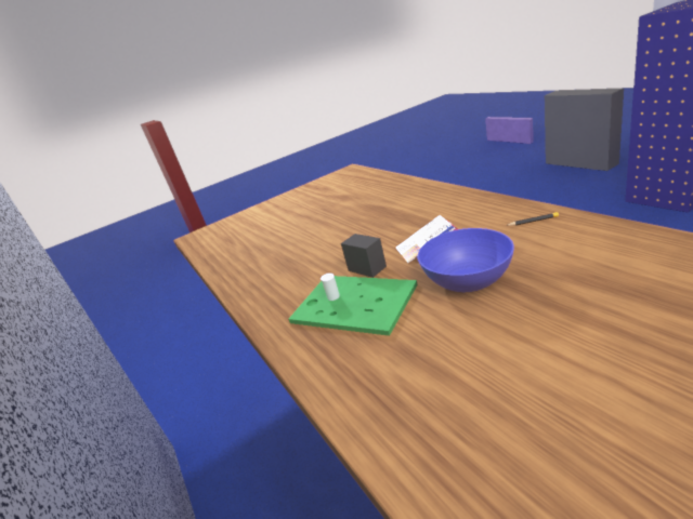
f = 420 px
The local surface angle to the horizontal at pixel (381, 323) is 1 degree.
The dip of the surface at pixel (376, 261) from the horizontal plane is 90 degrees.
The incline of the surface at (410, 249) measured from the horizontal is 21 degrees.
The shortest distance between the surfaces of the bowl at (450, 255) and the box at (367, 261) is 9.7 centimeters.
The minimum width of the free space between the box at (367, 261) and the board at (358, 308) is 1.5 centimeters.
